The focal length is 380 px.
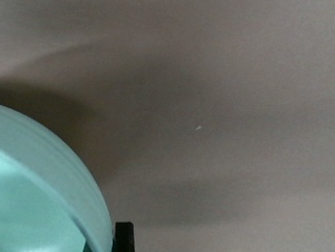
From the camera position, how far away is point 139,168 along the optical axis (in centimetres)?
19.0

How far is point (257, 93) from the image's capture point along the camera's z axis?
0.169 m

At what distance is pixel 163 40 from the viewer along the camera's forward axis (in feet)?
0.525

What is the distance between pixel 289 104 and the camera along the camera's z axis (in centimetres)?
17.1

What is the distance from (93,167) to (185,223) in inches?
2.27

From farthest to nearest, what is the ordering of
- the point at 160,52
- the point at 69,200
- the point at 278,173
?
the point at 278,173 > the point at 160,52 > the point at 69,200

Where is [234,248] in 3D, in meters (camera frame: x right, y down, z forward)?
(0.036, 0.066, 0.211)

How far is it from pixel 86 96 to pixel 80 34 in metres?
0.029

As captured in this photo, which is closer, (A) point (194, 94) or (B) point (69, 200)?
(B) point (69, 200)

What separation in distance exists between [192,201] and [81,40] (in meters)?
0.099

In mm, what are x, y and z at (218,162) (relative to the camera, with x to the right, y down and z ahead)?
(25, 18, 186)

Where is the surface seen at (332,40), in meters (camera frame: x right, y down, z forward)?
(0.067, -0.035, 0.157)

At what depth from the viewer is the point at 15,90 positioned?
174mm

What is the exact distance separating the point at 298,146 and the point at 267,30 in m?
0.058

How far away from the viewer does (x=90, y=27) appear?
0.159 m

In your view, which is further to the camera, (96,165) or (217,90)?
(96,165)

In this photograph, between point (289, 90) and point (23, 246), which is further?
point (23, 246)

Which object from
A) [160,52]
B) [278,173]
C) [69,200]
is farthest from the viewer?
[278,173]

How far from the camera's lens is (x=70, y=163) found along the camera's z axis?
0.436 feet

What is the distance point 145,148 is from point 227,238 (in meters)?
0.070

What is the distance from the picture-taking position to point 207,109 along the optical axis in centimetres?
17.4

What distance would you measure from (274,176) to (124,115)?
0.079m

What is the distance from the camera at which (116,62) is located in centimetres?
16.5
